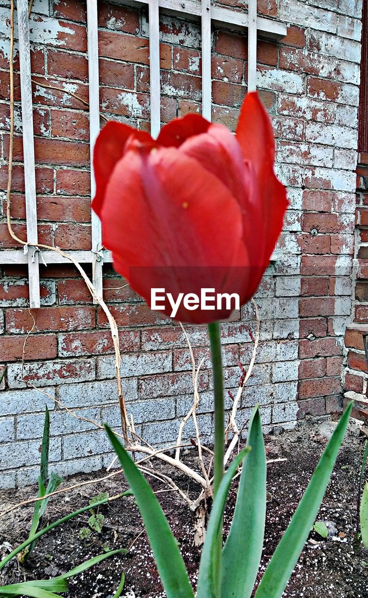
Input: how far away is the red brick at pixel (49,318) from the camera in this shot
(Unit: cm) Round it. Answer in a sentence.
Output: The red brick at pixel (49,318) appears at a camera distance of 107 cm.
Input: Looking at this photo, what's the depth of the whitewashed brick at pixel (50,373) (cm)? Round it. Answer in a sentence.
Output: In this image, the depth of the whitewashed brick at pixel (50,373) is roughly 108 cm.
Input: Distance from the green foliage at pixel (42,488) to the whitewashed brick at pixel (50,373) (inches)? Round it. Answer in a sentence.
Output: The estimated distance from the green foliage at pixel (42,488) to the whitewashed brick at pixel (50,373) is 19 in.
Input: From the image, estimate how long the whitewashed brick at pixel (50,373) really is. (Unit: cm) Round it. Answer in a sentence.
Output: Physically, the whitewashed brick at pixel (50,373) is about 20 cm in length.
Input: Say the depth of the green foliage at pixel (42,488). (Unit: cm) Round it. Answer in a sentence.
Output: The range from the camera to the green foliage at pixel (42,488) is 62 cm.
